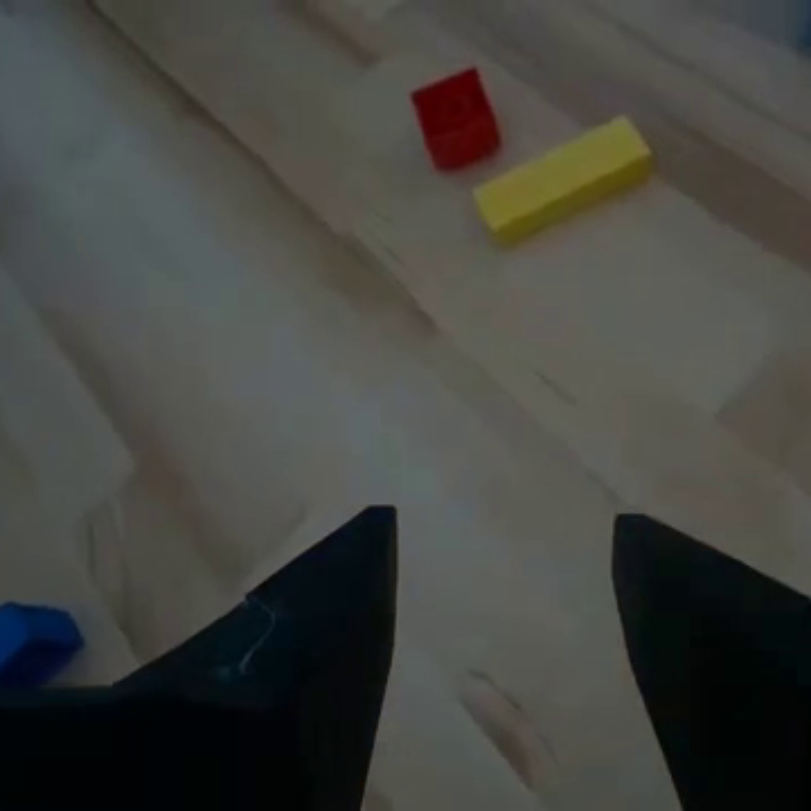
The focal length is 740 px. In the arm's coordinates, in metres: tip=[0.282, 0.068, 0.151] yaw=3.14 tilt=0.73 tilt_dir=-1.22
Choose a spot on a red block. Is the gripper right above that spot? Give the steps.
Red block: pixel (453, 109)
Where the gripper would land: (616, 603)
Offset right in the image ~ -0.053 m
Offset up in the image ~ 0.210 m
Image right, in the arm's axes = (cos(yaw), sin(yaw)) = (cos(3.14), sin(3.14)) = (-1.000, 0.002)
Image up, in the arm's axes = (-sin(yaw), cos(yaw)) = (-0.002, -1.000)
Move = offset right * image right + offset up * image up = -0.053 * (-1.000, 0.002) + 0.210 * (-0.002, -1.000) = (0.053, -0.210) m
Goal = tip + move = (0.282, 0.068) + (0.053, -0.210) = (0.335, -0.142) m
Distance to move = sqrt(0.053**2 + (-0.210)**2) = 0.217 m
Lined up (within 0.02 m)? 0.217 >= 0.02, so no
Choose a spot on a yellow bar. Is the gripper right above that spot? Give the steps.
Yellow bar: pixel (595, 167)
Where the gripper would land: (616, 603)
Offset right in the image ~ 0.005 m (measured in the arm's xy plane; from this camera angle, the point appears left of the landing spot)
Offset up in the image ~ 0.174 m
Image right, in the arm's axes = (cos(yaw), sin(yaw)) = (cos(3.14), sin(3.14)) = (-1.000, 0.002)
Image up, in the arm's axes = (-sin(yaw), cos(yaw)) = (-0.002, -1.000)
Move = offset right * image right + offset up * image up = 0.005 * (-1.000, 0.002) + 0.174 * (-0.002, -1.000) = (-0.005, -0.174) m
Goal = tip + move = (0.282, 0.068) + (-0.005, -0.174) = (0.277, -0.106) m
Distance to move = sqrt((-0.005)**2 + (-0.174)**2) = 0.174 m
Lined up (within 0.02 m)? 0.174 >= 0.02, so no
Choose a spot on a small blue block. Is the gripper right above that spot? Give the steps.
Small blue block: pixel (23, 645)
Where the gripper would land: (616, 603)
Offset right in the image ~ -0.224 m
Offset up in the image ~ -0.015 m
Image right, in the arm's axes = (cos(yaw), sin(yaw)) = (cos(3.14), sin(3.14)) = (-1.000, 0.002)
Image up, in the arm's axes = (-sin(yaw), cos(yaw)) = (-0.002, -1.000)
Move = offset right * image right + offset up * image up = -0.224 * (-1.000, 0.002) + (-0.015) * (-0.002, -1.000) = (0.224, 0.015) m
Goal = tip + move = (0.282, 0.068) + (0.224, 0.015) = (0.506, 0.083) m
Distance to move = sqrt(0.224**2 + 0.015**2) = 0.225 m
Lined up (within 0.02 m)? 0.225 >= 0.02, so no
